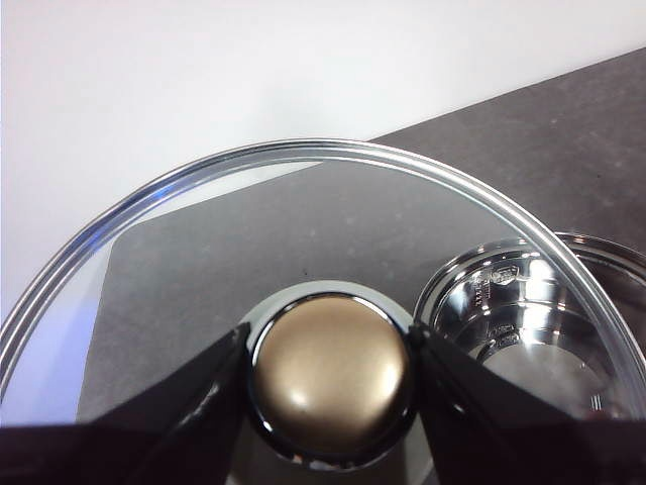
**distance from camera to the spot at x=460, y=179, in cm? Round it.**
around 17 cm

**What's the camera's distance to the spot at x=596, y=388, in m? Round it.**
around 0.46 m

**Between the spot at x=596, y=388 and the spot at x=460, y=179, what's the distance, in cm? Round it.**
around 40 cm

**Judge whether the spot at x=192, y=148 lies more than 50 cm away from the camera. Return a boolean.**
true

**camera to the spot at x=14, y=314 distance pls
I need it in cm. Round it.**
around 15 cm

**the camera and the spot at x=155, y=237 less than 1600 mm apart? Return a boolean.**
true

